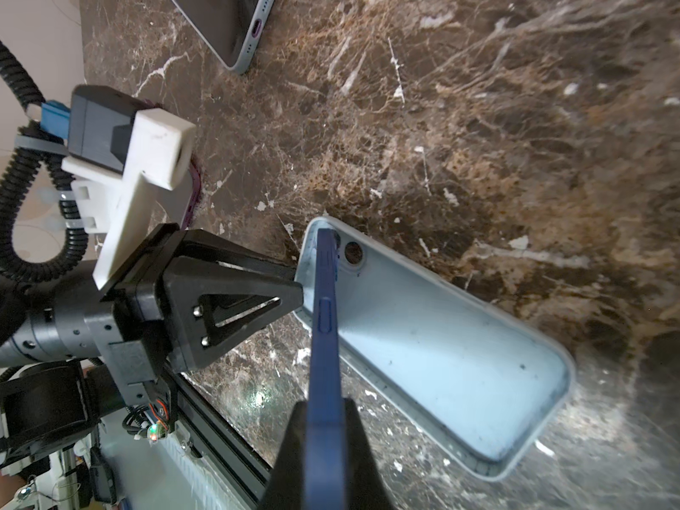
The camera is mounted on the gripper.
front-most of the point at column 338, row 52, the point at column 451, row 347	The point at column 451, row 347
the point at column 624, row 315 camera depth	0.113 m
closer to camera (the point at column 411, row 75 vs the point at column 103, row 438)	The point at column 411, row 75
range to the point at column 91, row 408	0.343 m
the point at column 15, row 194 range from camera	0.128 m
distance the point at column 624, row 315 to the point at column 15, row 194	0.266 m
